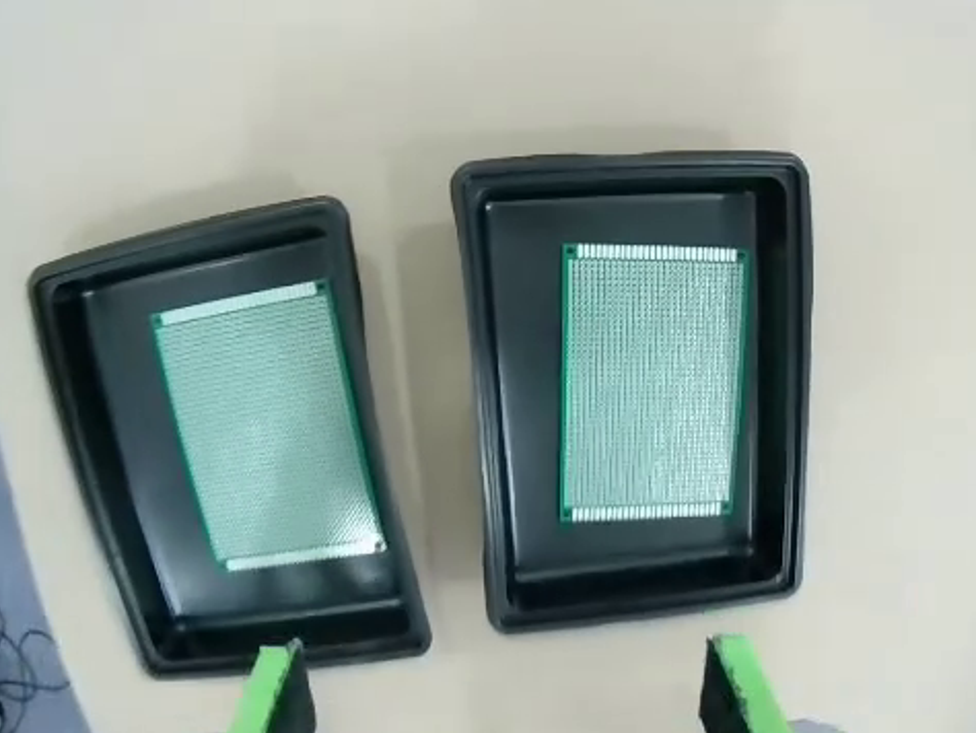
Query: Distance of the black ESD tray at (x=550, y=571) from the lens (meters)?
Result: 0.329 meters
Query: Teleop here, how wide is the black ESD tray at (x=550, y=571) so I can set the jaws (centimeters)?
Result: 13.5 centimeters
